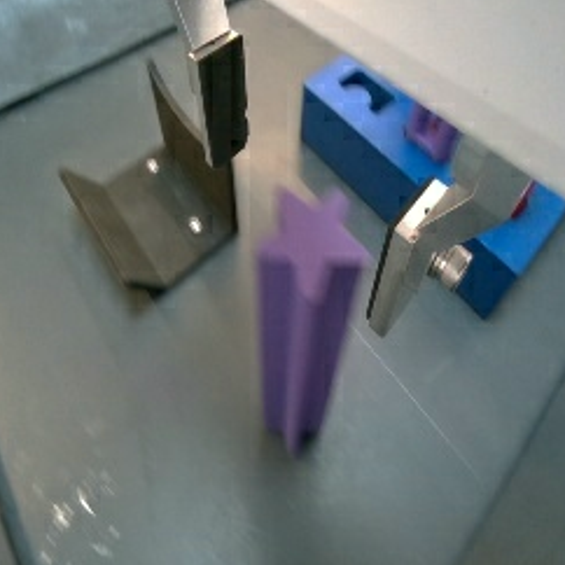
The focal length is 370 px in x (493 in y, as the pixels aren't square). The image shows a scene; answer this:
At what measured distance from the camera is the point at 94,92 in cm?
42.6

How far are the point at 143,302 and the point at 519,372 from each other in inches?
11.96

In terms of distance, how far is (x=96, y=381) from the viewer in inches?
10.68

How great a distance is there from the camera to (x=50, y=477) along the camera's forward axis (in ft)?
0.790

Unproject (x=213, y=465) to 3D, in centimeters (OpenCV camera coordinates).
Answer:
(-4.7, 9.4, 24.7)

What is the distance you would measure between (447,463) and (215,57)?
0.785 ft

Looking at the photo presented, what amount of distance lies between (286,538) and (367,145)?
24.5 cm

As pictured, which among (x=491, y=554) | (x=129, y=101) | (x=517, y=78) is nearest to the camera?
(x=517, y=78)

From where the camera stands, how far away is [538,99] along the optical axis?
0.064 m

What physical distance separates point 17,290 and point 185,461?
0.189 meters

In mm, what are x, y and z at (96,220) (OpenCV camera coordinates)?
(-152, -38, 297)

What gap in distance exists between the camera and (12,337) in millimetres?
286

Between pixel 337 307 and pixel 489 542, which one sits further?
pixel 489 542

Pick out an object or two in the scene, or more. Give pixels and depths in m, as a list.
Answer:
- dark fixture (155, 204): 0.341 m
- blue board (363, 157): 0.334 m

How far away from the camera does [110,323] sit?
0.961ft

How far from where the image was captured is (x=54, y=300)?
301 mm

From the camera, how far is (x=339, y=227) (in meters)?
0.143

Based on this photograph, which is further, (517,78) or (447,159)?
(447,159)
